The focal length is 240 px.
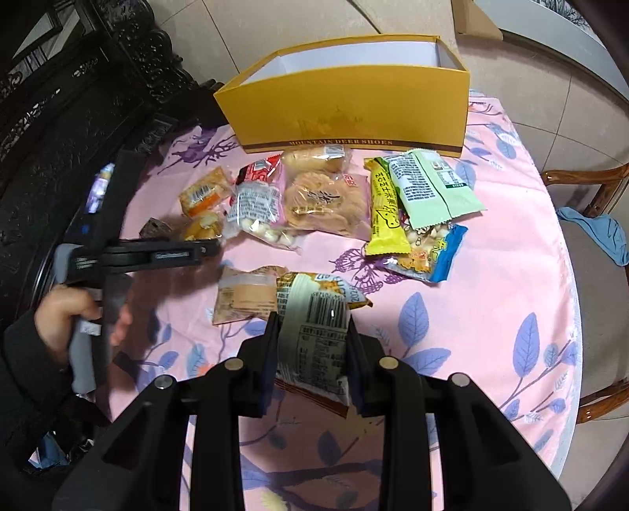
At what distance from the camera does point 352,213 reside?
0.698 ft

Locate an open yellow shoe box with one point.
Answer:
(354,98)

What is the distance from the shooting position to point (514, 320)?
0.482ft

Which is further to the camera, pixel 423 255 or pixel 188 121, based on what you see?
pixel 188 121

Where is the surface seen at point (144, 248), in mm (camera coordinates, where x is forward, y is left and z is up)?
(154, 129, 7)

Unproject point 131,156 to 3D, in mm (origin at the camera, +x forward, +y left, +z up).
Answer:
(147, 150, 84)

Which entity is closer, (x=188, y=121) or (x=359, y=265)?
(x=359, y=265)

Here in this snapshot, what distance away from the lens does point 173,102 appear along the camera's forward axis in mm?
409

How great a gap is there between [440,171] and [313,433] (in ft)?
0.877

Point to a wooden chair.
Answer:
(590,244)

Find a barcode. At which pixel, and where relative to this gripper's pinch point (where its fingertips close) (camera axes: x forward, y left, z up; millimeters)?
[328,309], offset (-22, -6, 13)

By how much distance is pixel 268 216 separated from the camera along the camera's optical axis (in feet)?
0.766

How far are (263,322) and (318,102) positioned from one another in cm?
24.8

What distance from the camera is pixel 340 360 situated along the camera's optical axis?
0.099 meters

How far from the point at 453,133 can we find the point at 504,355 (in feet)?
0.779

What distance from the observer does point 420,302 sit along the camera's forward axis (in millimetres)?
184

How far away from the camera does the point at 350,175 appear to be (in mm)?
242

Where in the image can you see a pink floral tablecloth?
(491, 315)

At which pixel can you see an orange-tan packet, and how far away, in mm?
(244, 295), 194 mm

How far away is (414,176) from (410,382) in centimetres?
20.1

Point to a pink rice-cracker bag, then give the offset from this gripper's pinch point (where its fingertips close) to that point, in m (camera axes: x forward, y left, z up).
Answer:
(326,201), offset (0.091, -0.012, 0.089)

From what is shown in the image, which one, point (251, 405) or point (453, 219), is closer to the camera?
point (251, 405)

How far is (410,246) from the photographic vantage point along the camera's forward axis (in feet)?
0.607
